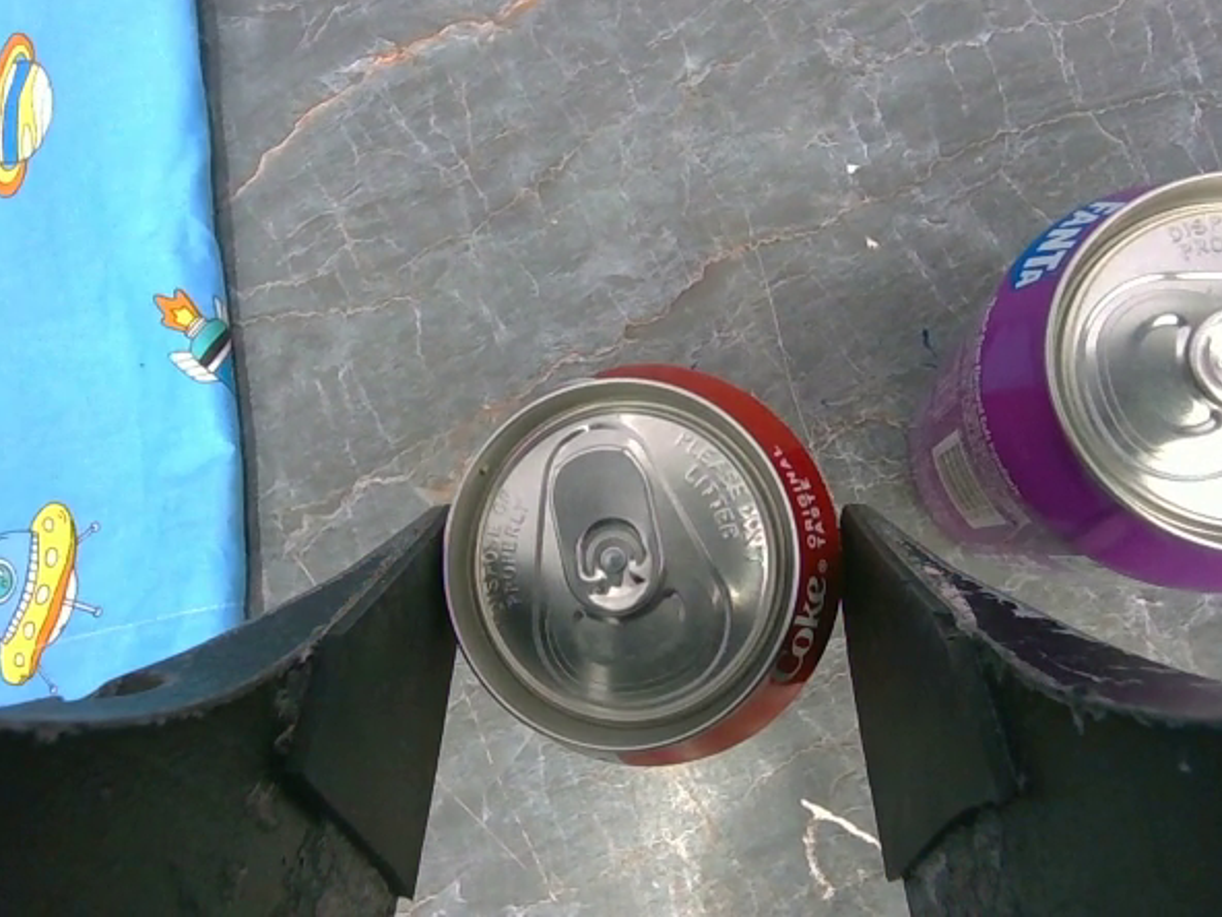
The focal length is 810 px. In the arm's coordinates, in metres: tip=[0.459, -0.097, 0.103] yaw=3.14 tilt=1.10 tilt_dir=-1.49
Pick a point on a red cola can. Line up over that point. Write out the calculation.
Red cola can: at (645, 535)
Spot straight below the gripper: (651, 523)
Offset right in the picture ≈ 0.005 m
Offset up in the picture ≈ -0.005 m
Picture right, in the arm's axes = (cos(yaw), sin(yaw)) = (cos(3.14), sin(3.14)) = (-1.000, 0.002)
Picture up, in the arm's axes = (-sin(yaw), cos(yaw)) = (-0.002, -1.000)
Move = offset right × picture right + offset up × picture up = 0.005 × (-1.000, 0.002) + (-0.005) × (-0.002, -1.000) = (-0.005, 0.005) m
New position = tip + move = (0.459, -0.097) + (-0.005, 0.005) = (0.454, -0.092) m
Length of the move = √((-0.005)² + 0.005²) = 0.007 m
Lined up already (within 0.02 m)? 0.007 < 0.02, so yes
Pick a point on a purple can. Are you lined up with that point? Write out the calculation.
Purple can: at (1117, 420)
Spot straight below the gripper: (651, 523)
Offset right in the picture ≈ 0.072 m
Offset up in the picture ≈ 0.010 m
Picture right, in the arm's axes = (cos(yaw), sin(yaw)) = (cos(3.14), sin(3.14)) = (-1.000, 0.002)
Picture up, in the arm's axes = (-sin(yaw), cos(yaw)) = (-0.002, -1.000)
Move = offset right × picture right + offset up × picture up = 0.072 × (-1.000, 0.002) + 0.010 × (-0.002, -1.000) = (-0.072, -0.010) m
New position = tip + move = (0.459, -0.097) + (-0.072, -0.010) = (0.387, -0.107) m
Length of the move = √((-0.072)² + (-0.010)²) = 0.073 m
Lined up (within 0.02 m)? 0.073 ≥ 0.02, so no
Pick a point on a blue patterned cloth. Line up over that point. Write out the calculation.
Blue patterned cloth: at (118, 494)
Spot straight below the gripper: (651, 523)
Offset right in the picture ≈ -0.184 m
Offset up in the picture ≈ 0.019 m
Picture right, in the arm's axes = (cos(yaw), sin(yaw)) = (cos(3.14), sin(3.14)) = (-1.000, 0.002)
Picture up, in the arm's axes = (-sin(yaw), cos(yaw)) = (-0.002, -1.000)
Move = offset right × picture right + offset up × picture up = -0.184 × (-1.000, 0.002) + 0.019 × (-0.002, -1.000) = (0.184, -0.019) m
New position = tip + move = (0.459, -0.097) + (0.184, -0.019) = (0.643, -0.116) m
Length of the move = √(0.184² + (-0.019)²) = 0.185 m
Lined up already (within 0.02 m)? 0.185 ≥ 0.02, so no
